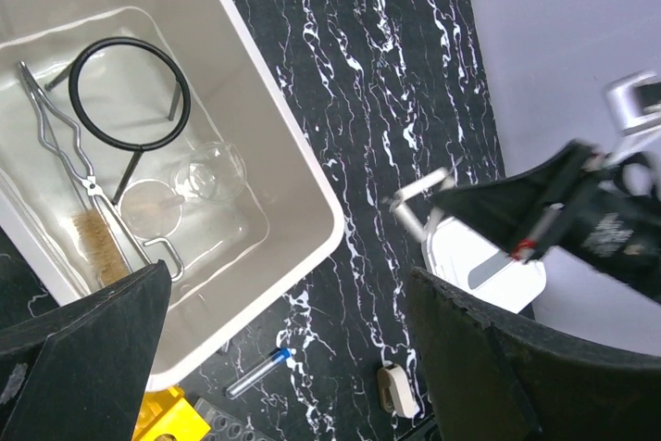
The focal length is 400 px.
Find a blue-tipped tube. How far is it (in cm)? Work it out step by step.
Position in the image: (280, 357)
Endpoints: (227, 396), (289, 349)
Apparent span = √((289 - 227)² + (396 - 349)²) = 78 px
Physical span ≈ 8.5 cm
Depth = focal length × physical span / apparent span = 400 × 8.5 / 78 = 43.6 cm
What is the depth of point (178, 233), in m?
0.415
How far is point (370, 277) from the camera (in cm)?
55.2
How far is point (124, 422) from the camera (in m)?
0.110
